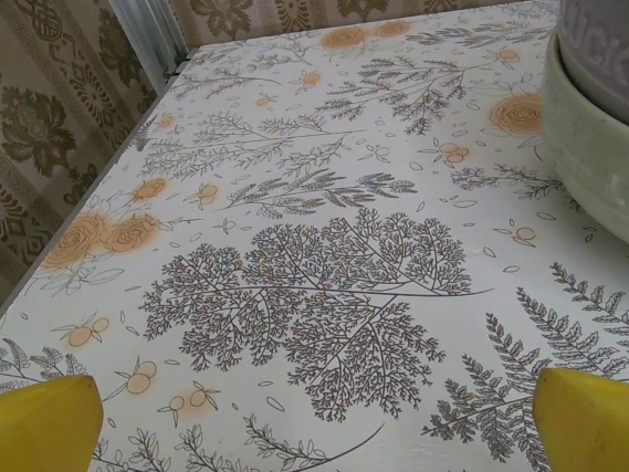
Operator: Estimate how far the tabletop @ (313, 247) lies from the lavender bowl @ (611, 25) in the physical scene. Round it.
Robot: 6in
Operator: I want to know how far the pale green bowl @ (600, 158) is from the camera. Round it.
Robot: 5in
Operator: Give me the depth of the lavender bowl @ (611, 25). Round it.
Robot: 5in
Operator: camera to the tabletop @ (313, 247) distance pls
Round it.
Robot: 8in
Operator: Tell me how far into the scene the spot at pixel (542, 200) sits, measured from the camera. Round it.
Robot: 8in
Operator: Range to the spot at pixel (137, 230)? Round it.
Robot: 10in
Operator: Can you measure the pale green bowl @ (600, 158) to the spot at pixel (448, 321)? Round it.
Robot: 3in
